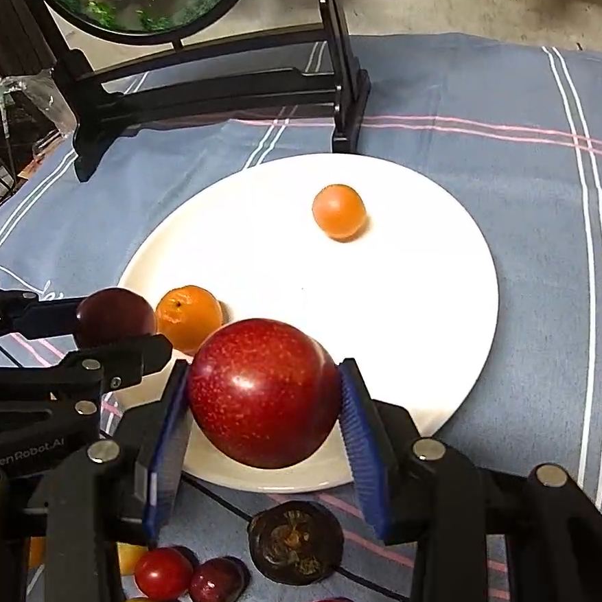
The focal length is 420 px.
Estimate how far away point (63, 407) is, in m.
0.114
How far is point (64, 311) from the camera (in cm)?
18.5
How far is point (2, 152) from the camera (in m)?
1.535
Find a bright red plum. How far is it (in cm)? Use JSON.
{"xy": [264, 389], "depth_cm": 9.6}
